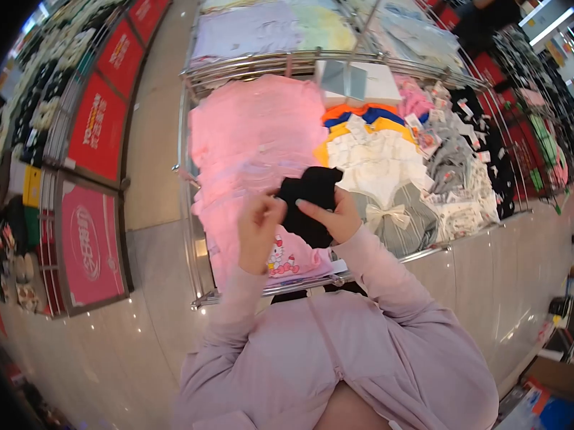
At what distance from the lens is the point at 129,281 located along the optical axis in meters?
1.275

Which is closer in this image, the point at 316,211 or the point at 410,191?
the point at 316,211

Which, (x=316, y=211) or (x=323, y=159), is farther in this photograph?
(x=323, y=159)

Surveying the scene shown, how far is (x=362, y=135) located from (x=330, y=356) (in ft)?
2.129

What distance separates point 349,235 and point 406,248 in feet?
1.460

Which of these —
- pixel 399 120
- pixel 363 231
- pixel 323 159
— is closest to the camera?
pixel 363 231

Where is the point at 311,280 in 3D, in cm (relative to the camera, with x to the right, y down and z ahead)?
(6.5, 17.8, 57.9)

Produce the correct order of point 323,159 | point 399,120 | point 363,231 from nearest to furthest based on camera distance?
1. point 363,231
2. point 323,159
3. point 399,120

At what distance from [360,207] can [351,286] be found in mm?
248

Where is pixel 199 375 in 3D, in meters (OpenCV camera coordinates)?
(-0.137, 0.238, 0.247)

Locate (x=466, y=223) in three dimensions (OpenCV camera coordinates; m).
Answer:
(0.651, 0.032, 0.610)

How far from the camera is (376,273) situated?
308 mm

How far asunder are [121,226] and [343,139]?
1.518 m

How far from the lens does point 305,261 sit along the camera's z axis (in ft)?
1.978

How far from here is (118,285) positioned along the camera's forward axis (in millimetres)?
1097

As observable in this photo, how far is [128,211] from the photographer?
139.6cm

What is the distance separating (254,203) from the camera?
32.6cm

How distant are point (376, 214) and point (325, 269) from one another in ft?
0.776

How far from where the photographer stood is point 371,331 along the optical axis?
269 mm

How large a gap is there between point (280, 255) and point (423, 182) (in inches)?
21.14

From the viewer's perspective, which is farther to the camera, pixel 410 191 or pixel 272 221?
pixel 410 191

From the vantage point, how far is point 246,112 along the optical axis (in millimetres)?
677

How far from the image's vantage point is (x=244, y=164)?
642 millimetres
